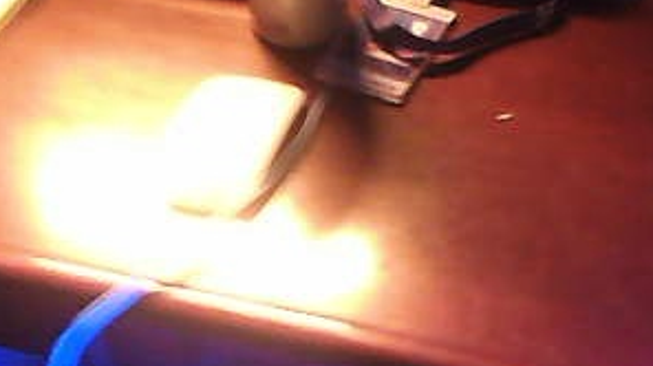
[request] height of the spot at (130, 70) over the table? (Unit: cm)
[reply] 0.0 centimetres.
